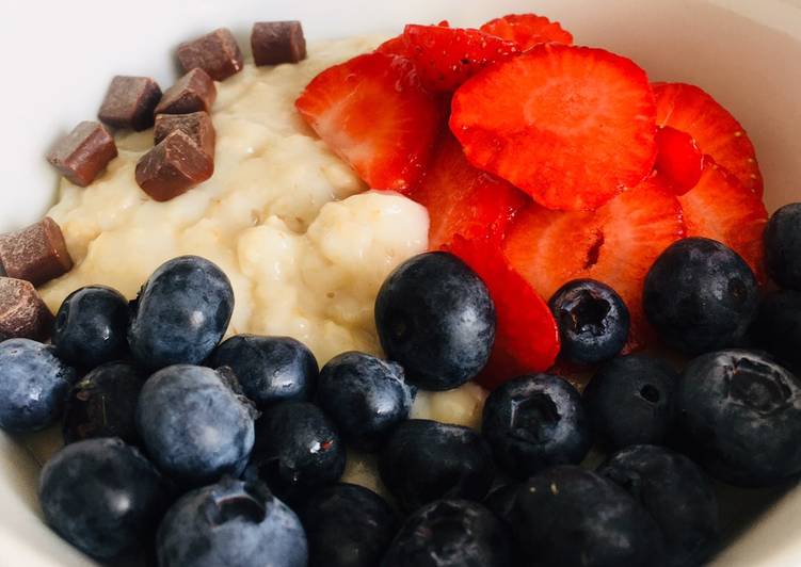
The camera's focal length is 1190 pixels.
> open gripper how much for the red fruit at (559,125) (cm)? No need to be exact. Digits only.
2
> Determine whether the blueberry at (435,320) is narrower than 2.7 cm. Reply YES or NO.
YES
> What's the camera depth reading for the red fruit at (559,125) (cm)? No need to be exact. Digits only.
16
